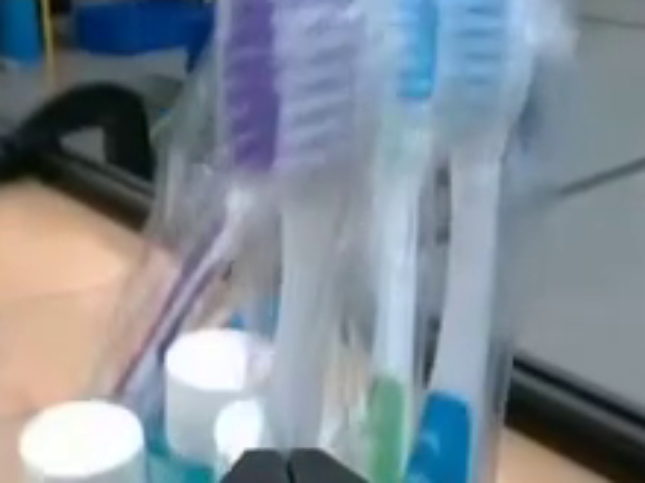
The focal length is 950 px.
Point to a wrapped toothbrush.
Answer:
(455,141)

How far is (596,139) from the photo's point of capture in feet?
11.436

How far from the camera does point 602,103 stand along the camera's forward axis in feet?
12.797

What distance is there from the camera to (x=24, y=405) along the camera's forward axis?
33.0 centimetres

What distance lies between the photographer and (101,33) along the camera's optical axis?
383.0 centimetres

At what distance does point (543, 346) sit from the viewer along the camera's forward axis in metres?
2.116

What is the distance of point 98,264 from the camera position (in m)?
0.459

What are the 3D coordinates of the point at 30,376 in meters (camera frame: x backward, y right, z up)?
(-0.348, -0.112, -0.051)

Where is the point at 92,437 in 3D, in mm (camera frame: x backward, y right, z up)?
(-168, -42, -36)

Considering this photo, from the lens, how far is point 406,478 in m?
0.134

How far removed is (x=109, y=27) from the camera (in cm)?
380.9
